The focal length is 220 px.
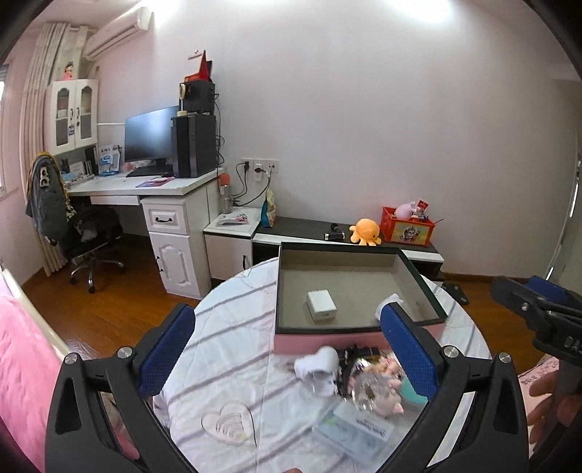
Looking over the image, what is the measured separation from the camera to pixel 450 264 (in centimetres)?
152.1

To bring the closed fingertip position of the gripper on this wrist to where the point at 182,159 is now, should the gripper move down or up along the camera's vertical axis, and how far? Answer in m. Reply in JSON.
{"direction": "up", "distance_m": 0.487}

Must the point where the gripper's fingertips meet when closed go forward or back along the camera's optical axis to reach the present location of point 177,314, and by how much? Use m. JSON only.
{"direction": "back", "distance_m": 0.039}

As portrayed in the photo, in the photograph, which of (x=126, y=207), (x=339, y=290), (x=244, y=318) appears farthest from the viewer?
(x=126, y=207)

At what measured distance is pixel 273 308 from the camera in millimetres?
383

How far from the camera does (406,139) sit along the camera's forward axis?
1196mm

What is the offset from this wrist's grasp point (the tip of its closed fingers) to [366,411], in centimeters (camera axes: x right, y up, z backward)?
(9.3, -16.1, -5.7)

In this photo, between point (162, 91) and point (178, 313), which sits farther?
point (162, 91)

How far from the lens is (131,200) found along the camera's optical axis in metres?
1.040

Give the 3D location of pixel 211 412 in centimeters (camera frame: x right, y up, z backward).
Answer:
(-9.0, -20.9, -20.1)

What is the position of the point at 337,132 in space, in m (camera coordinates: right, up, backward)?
(0.321, 0.669, -1.258)

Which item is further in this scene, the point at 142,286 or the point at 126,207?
the point at 126,207

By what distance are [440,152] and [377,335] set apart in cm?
148.2

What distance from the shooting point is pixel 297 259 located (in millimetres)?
489

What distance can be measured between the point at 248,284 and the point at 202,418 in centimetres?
27.5

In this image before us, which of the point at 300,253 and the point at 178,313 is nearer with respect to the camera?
the point at 178,313

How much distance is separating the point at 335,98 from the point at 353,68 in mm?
254

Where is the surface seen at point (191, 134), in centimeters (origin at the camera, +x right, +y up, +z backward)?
(-51.6, 57.3, -104.9)

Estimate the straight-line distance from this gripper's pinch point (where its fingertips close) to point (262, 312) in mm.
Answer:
260

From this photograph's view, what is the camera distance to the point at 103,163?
1.486 metres

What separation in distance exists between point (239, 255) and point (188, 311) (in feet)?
4.015

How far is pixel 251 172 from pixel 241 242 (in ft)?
1.644

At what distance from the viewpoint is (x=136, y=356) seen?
60mm

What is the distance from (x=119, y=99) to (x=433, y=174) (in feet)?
8.560

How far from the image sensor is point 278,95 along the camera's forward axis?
1.197 meters

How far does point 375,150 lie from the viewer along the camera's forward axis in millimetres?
1268

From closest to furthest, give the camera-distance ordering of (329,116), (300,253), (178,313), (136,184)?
(178,313) < (300,253) < (136,184) < (329,116)
